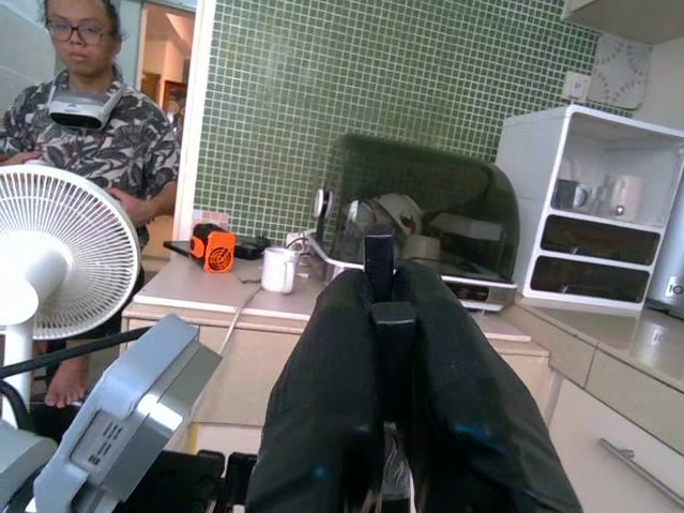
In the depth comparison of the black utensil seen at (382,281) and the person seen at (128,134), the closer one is the black utensil.
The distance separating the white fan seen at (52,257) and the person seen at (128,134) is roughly 63 cm.
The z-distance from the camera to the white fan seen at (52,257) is 75 cm.
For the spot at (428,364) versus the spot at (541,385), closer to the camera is the spot at (428,364).
